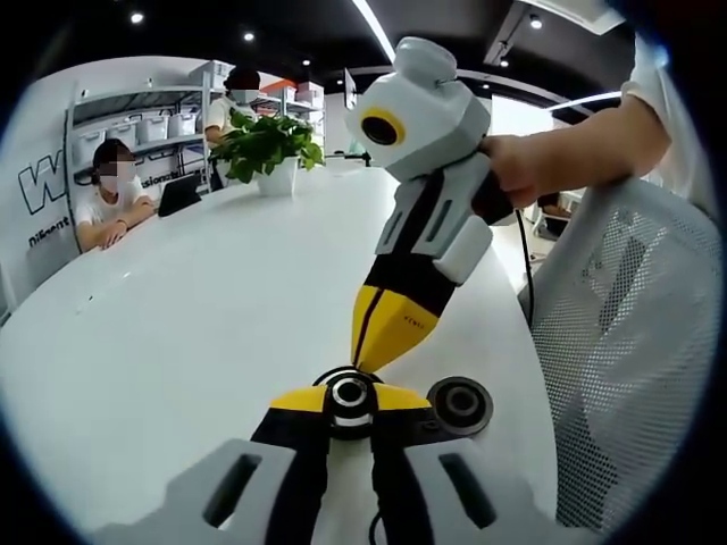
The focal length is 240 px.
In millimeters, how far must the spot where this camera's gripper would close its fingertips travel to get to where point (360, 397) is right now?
8

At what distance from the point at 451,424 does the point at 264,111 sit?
426.8 centimetres

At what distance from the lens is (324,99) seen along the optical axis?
4.71 meters

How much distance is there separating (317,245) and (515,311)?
275 mm

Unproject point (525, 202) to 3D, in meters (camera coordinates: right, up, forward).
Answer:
(0.131, 0.057, 0.148)

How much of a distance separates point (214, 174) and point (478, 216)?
154.6 cm

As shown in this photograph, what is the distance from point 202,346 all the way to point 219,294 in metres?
0.08

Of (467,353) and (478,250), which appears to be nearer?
(478,250)

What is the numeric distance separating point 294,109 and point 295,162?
3924 mm

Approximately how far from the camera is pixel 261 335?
0.605ft

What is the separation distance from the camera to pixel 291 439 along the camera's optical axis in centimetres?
6.1

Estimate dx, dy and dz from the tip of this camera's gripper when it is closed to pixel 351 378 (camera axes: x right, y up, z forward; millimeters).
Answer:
(-7, 0, 12)

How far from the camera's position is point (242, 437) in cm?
10.5

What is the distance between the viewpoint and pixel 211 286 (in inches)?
9.78

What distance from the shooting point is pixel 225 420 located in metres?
0.11

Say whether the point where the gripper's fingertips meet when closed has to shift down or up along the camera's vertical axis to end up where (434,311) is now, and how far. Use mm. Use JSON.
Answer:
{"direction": "up", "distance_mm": 41}

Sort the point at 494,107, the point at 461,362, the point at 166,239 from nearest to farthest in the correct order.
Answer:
the point at 461,362 → the point at 166,239 → the point at 494,107

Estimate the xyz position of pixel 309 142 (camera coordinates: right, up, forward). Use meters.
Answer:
(-0.158, 0.432, 0.680)

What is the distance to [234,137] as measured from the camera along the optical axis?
59.9 cm

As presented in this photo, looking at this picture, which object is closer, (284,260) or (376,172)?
(284,260)

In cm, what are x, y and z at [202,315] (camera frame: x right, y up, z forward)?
(-15.7, -3.9, 20.3)

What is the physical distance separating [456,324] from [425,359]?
0.174ft

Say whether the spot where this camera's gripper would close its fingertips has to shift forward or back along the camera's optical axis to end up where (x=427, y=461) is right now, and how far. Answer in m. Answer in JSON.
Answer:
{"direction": "back", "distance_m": 0.065}

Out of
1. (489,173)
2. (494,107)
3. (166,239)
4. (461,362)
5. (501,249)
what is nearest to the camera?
(489,173)

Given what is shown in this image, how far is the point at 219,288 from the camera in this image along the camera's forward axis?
0.24m

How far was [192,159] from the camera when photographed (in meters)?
2.09

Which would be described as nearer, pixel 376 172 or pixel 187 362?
pixel 187 362
